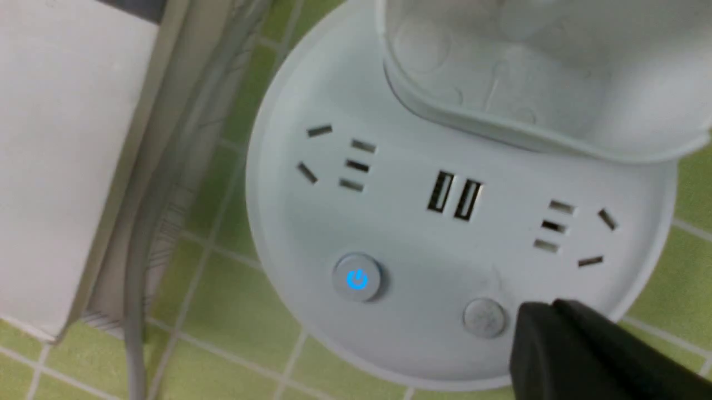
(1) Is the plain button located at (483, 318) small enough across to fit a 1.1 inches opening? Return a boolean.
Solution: True
